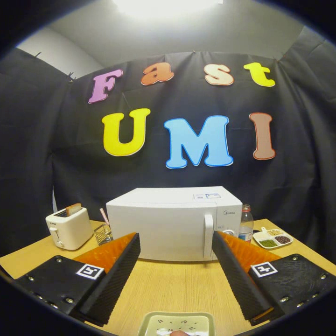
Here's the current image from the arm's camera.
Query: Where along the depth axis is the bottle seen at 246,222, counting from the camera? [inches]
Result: About 14.9 in
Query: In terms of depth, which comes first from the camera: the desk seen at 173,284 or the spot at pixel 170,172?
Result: The desk seen at 173,284
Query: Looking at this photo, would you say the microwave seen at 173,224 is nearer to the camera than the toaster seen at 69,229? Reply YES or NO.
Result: YES
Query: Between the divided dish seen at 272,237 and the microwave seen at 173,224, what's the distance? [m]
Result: About 0.416 m
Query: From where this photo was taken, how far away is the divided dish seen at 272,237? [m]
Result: About 0.433 m
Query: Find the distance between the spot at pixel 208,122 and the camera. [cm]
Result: About 74.5 cm
